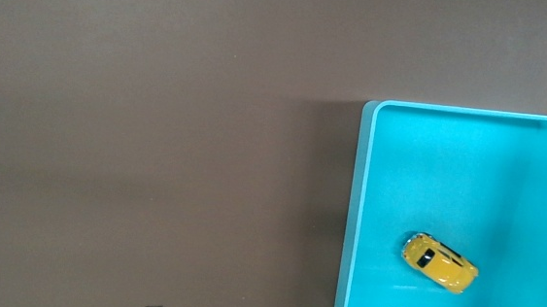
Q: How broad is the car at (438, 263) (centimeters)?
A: 4.4 centimeters.
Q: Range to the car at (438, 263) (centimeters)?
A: 47.5 centimeters.
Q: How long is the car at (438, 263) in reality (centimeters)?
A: 10.0 centimeters.
